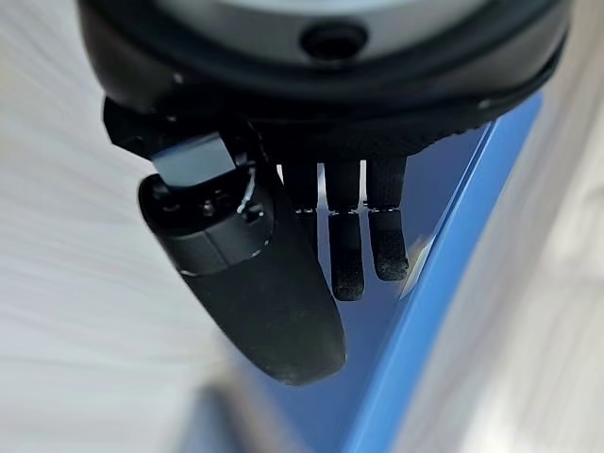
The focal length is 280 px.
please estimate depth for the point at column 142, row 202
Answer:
6.1 cm
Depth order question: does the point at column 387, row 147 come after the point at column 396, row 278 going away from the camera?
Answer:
nope
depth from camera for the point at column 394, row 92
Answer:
4.9 cm
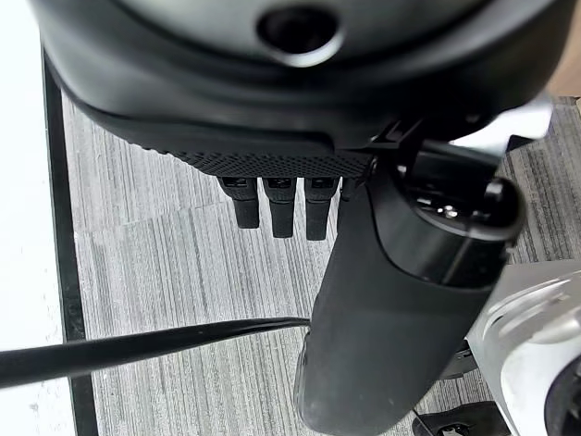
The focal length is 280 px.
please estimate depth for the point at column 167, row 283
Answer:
69.3 cm
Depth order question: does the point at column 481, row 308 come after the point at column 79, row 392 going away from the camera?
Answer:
nope
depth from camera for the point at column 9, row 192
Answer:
66.2 cm
